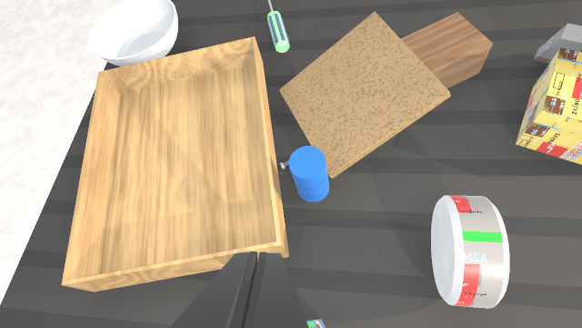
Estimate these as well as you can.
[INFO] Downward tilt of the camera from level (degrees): 61 deg
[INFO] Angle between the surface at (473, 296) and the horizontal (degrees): 65 deg
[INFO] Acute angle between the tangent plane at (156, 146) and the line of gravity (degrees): 90 deg
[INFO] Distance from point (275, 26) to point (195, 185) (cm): 23.6 cm
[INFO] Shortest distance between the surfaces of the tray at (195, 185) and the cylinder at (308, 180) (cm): 1.9 cm
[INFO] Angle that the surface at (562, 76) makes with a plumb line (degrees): 90 deg
